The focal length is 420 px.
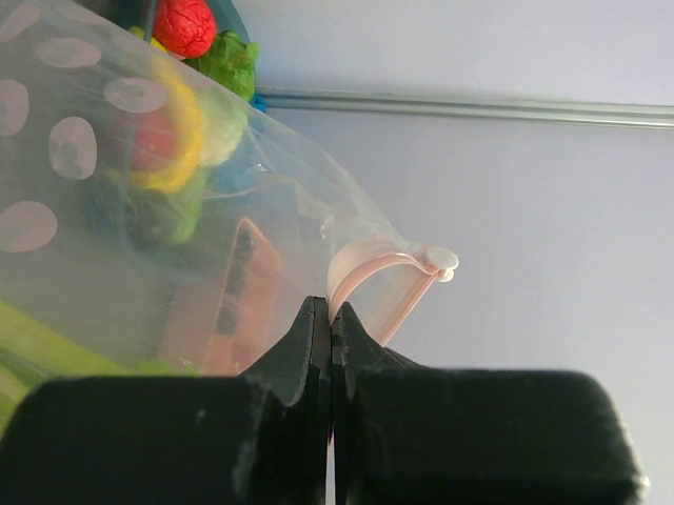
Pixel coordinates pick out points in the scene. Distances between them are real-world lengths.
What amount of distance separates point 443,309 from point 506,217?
20.5cm

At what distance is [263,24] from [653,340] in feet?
2.666

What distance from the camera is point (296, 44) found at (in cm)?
62.9

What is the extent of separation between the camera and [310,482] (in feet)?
0.225

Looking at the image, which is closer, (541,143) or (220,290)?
(220,290)

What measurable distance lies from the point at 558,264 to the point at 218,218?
24.94 inches

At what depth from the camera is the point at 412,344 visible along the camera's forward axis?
0.784 meters

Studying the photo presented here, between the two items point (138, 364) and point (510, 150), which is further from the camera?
point (510, 150)

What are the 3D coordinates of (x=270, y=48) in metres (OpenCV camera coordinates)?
(-0.107, -0.326, 0.649)

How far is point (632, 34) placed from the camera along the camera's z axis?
51.2 cm

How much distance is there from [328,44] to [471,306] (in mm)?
511

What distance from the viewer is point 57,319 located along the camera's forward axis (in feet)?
0.995

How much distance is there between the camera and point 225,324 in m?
0.358

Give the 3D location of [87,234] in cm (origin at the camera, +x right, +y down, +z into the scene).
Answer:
(-19.0, -1.6, 31.2)

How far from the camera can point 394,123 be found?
0.798 metres

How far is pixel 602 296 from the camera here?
2.370 feet

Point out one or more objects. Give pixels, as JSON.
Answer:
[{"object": "pink zipper", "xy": [379, 276]}]

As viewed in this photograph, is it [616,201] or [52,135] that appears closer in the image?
[52,135]
